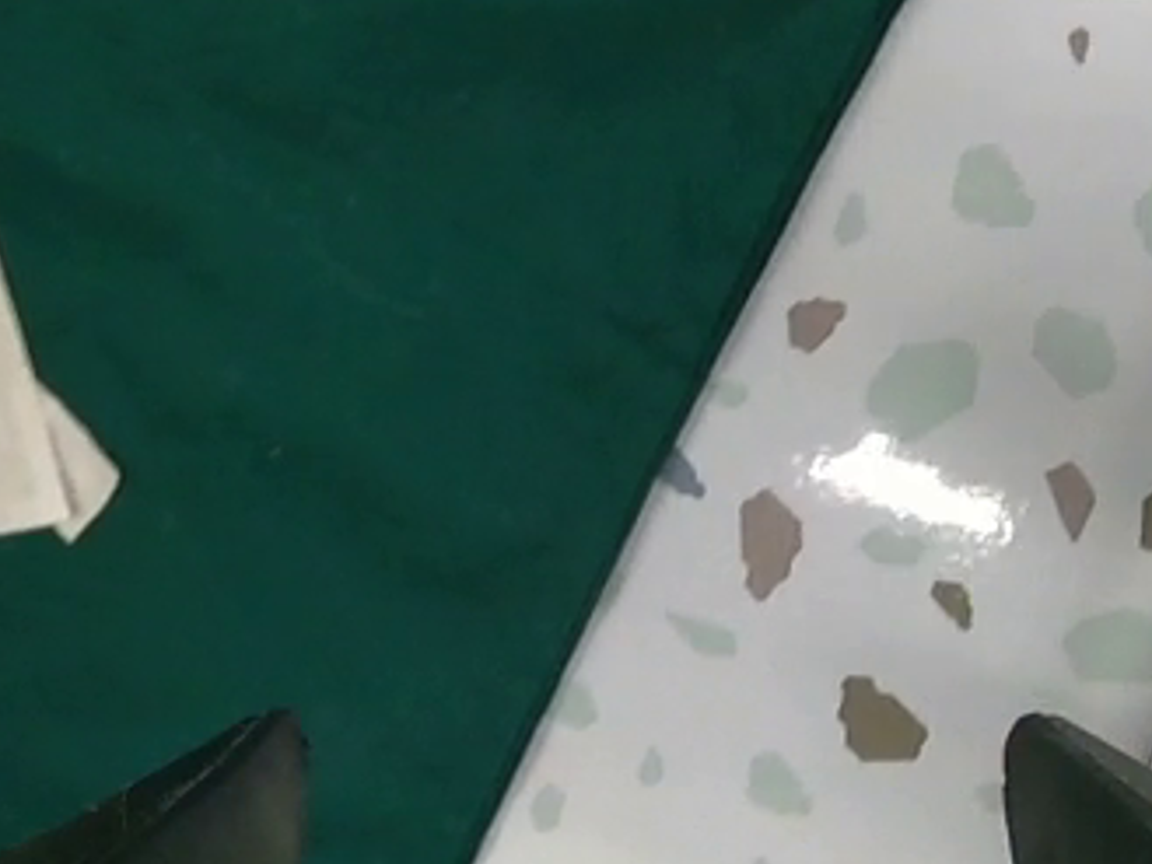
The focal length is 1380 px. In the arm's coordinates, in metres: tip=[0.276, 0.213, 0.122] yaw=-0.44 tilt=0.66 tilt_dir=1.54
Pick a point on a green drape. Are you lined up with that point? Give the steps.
Green drape: at (383, 75)
Where the gripper would land if it went straight down: (837, 521)
Offset right in the picture ≈ -0.083 m
Offset up in the picture ≈ 0.078 m
Picture right, in the arm's axes = (cos(yaw), sin(yaw)) = (cos(-0.44), sin(-0.44)) = (0.905, -0.426)
Picture up, in the arm's axes = (-sin(yaw), cos(yaw)) = (0.426, 0.905)
Move = offset right × picture right + offset up × picture up = -0.083 × (0.905, -0.426) + 0.078 × (0.426, 0.905) = (-0.042, 0.106) m
New position = tip + move = (0.276, 0.213) + (-0.042, 0.106) = (0.234, 0.319) m
Distance to move = √((-0.042)² + 0.106²) = 0.114 m
Lined up (within 0.02 m)? 0.114 ≥ 0.02, so no
